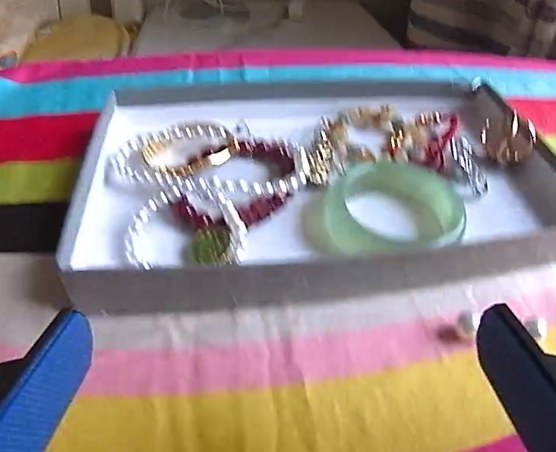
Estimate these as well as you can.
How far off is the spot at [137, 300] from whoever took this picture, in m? 0.203
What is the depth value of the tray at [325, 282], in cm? 21.0
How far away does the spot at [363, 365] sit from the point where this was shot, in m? 0.197
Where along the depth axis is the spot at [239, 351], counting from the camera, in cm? 20.1
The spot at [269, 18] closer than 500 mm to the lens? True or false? false
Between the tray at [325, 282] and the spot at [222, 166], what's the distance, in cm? 11.6
